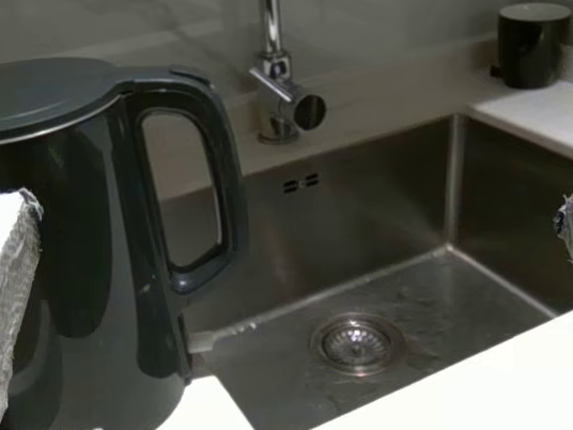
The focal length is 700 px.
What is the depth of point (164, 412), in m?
0.459
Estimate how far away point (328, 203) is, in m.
0.875
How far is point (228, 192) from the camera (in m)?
0.422
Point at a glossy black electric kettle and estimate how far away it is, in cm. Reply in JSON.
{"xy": [68, 260], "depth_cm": 37.3}
